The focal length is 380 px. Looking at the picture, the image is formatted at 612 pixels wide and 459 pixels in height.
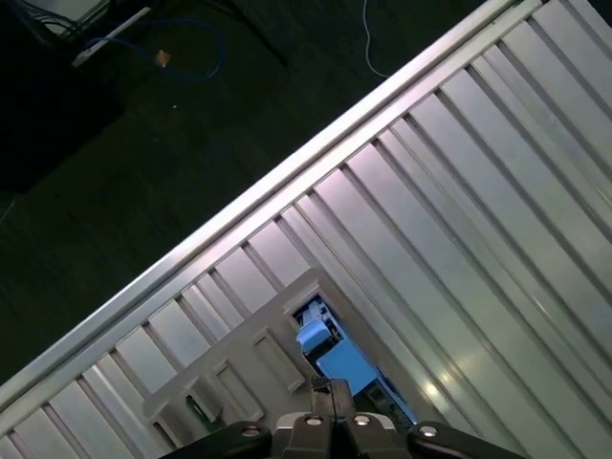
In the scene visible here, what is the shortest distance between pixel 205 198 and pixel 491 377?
0.961 m

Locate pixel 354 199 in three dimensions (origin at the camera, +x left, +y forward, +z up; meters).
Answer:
(-0.045, 0.360, 0.033)

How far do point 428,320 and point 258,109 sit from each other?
0.976 m

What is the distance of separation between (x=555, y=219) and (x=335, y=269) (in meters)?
0.218

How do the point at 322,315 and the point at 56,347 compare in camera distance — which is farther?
the point at 56,347

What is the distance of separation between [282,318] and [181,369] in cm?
10.6

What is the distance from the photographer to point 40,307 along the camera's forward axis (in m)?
1.132

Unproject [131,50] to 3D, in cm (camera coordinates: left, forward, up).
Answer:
(54.8, 117.2, 57.6)

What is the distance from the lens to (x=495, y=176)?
14.26 inches

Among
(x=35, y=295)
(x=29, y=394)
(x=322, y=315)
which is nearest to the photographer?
(x=322, y=315)

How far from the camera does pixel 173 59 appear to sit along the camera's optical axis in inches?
46.27

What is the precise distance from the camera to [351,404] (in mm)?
130

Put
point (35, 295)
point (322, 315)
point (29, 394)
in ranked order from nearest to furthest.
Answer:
point (322, 315), point (29, 394), point (35, 295)

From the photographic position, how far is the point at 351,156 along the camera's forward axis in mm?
364

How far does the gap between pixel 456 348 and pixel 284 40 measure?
112.4cm

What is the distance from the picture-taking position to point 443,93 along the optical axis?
1.206 feet

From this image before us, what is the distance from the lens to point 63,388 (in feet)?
1.139

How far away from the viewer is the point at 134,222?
1144 millimetres

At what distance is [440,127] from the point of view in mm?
364

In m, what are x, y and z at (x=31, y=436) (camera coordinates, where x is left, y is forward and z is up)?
(0.252, 0.343, -0.186)

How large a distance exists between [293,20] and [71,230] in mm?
953

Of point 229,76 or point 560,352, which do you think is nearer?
point 560,352

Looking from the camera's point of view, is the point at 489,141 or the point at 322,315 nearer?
the point at 322,315
